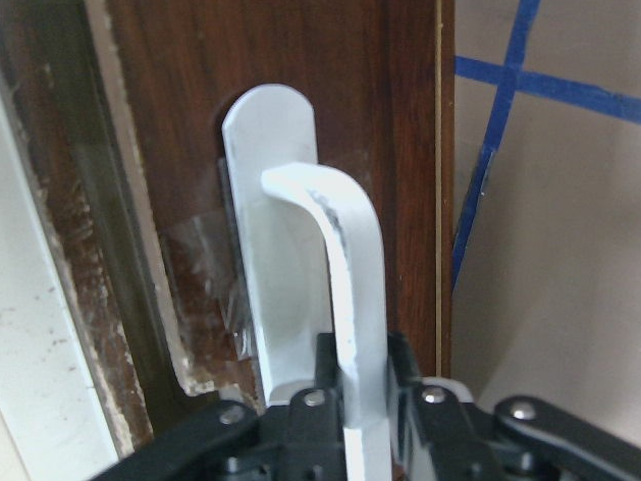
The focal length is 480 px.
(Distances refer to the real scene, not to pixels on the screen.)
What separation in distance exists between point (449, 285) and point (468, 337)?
0.038 metres

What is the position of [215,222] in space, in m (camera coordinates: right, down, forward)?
(-0.029, -0.005, 0.130)

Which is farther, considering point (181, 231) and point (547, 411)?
point (181, 231)

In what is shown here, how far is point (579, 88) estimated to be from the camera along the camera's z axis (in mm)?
210

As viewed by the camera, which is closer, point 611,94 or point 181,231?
point 181,231

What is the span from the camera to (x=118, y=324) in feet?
0.527

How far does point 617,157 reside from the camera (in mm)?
208

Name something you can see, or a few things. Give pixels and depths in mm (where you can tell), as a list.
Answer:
- white bar [345,252]: 119 mm
- brown panel [396,149]

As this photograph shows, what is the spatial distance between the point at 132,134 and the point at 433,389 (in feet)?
0.310

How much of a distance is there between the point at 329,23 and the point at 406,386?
11.3cm

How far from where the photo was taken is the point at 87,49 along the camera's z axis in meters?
0.132

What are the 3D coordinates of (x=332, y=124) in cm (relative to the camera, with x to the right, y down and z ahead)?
(0.4, -4.0, 16.6)

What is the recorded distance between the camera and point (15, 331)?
0.148 meters

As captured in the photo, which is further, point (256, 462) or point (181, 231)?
point (181, 231)

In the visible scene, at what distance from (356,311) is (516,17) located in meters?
0.176

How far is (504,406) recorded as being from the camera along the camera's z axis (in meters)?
0.107

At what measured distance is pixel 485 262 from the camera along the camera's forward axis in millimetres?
277

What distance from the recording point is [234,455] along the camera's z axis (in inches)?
3.97
